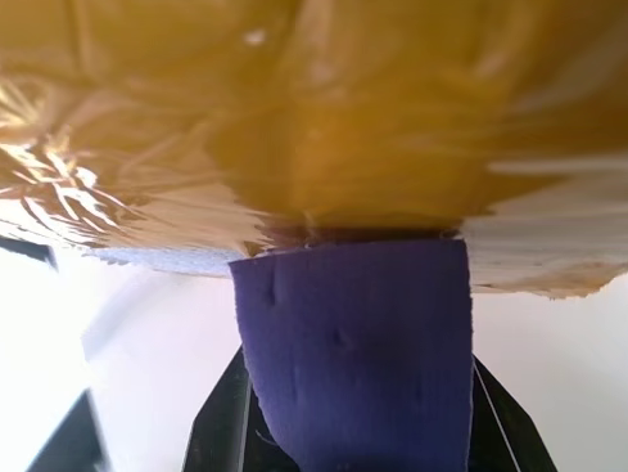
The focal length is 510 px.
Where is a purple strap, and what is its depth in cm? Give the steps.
Pixel: (356, 331)
Edges: (266, 420), (471, 403)
Apparent size = sqrt((471 - 266)^2 + (420 - 403)^2) = 206 px
Real size ≈ 2.4 cm
Distance from the camera = focal length * real size / apparent size = 510 * 2.4 / 206 = 5.9 cm
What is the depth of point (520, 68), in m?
0.038
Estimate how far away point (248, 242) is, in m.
0.068
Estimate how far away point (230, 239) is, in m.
0.068
